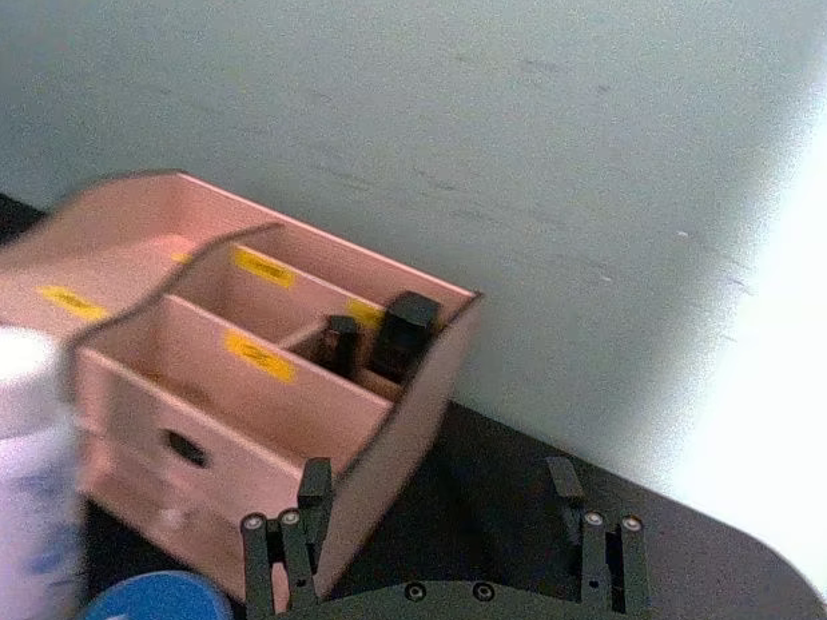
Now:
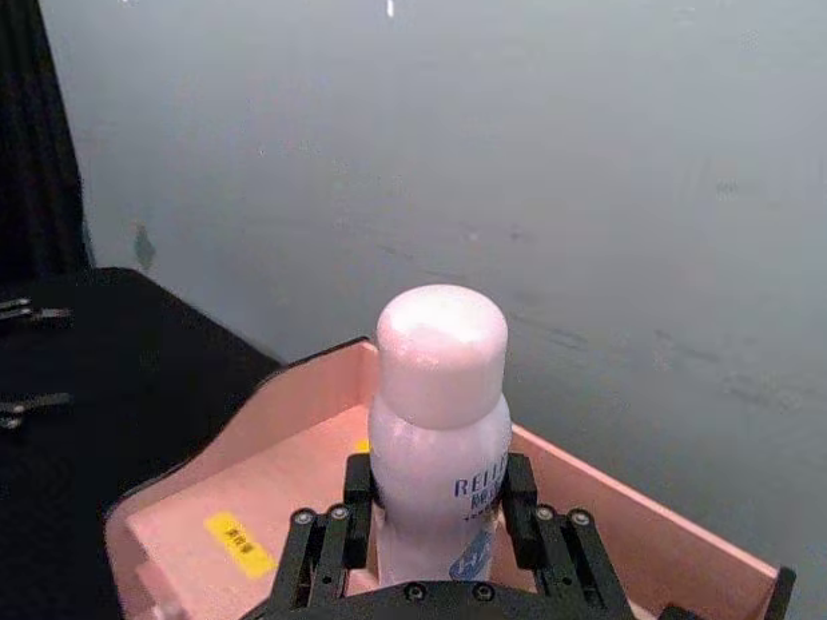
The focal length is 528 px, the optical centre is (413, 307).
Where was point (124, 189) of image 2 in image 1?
out of view
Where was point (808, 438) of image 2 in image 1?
[504, 238]
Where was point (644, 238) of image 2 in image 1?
[408, 95]
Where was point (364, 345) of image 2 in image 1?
[180, 175]
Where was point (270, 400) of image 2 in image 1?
[93, 205]
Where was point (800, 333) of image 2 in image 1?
[500, 163]
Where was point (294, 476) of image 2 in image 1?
[119, 270]
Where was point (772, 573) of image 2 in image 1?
[467, 293]
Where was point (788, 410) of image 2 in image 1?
[494, 220]
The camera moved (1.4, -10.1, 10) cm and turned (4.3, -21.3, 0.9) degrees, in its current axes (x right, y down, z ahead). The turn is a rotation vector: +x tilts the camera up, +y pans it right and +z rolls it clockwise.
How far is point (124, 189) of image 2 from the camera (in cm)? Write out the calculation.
In image 1: out of view, so can't triangulate
Depth by eye ≈ 77.1 cm
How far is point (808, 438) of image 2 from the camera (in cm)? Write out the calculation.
In image 1: (504, 238)
Lens distortion: small
With the camera's turn undone = (504, 238) rotated by (-4.3, 21.3, -0.9) degrees = (729, 268)
Disparity in y = 268 - 438 = -170 px
Pixels from centre = 268 - 307 = -39 px
Depth = (focal length * move down - pixels from centre * move ahead) / disparity = (528 * (-10.1) - (-39) * 10) / (-170) = (-5332.8 - (-390)) / (-170) = -4942.8 / (-170) = 29.1 cm
